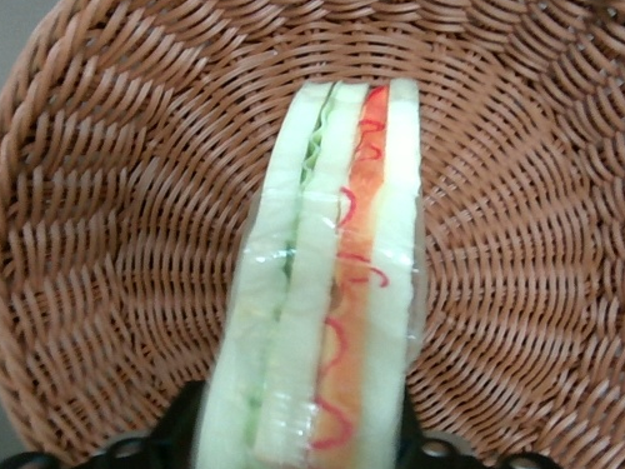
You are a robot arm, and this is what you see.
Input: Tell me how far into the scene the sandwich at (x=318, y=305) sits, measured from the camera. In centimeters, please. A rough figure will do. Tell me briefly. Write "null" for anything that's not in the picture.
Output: That's 13 centimetres.
